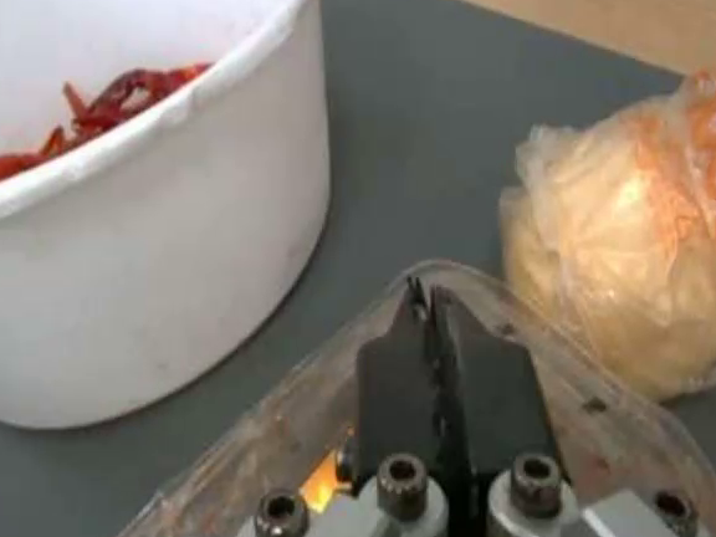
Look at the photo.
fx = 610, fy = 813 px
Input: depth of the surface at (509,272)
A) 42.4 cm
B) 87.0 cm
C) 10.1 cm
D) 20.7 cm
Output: D) 20.7 cm
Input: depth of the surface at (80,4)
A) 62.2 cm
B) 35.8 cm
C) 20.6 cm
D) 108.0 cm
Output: B) 35.8 cm
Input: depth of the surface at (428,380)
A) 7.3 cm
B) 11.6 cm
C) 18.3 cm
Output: B) 11.6 cm
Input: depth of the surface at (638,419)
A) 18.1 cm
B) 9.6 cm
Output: A) 18.1 cm
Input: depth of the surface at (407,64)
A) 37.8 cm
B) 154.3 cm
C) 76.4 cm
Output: A) 37.8 cm
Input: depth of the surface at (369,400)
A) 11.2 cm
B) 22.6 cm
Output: A) 11.2 cm
